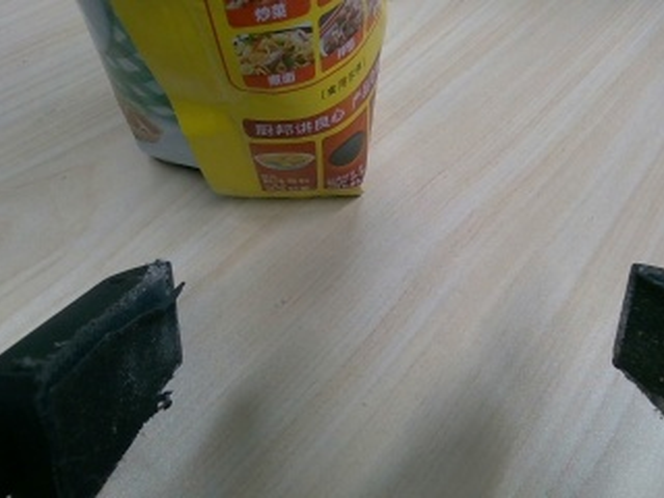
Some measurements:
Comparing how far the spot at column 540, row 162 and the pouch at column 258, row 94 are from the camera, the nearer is the pouch at column 258, row 94.
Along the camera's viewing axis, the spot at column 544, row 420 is 116 mm out.
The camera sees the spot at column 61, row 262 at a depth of 139 mm.
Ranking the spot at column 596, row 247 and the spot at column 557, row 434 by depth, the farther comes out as the spot at column 596, row 247.
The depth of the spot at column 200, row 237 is 144 mm.
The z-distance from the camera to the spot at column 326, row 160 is 122 mm.
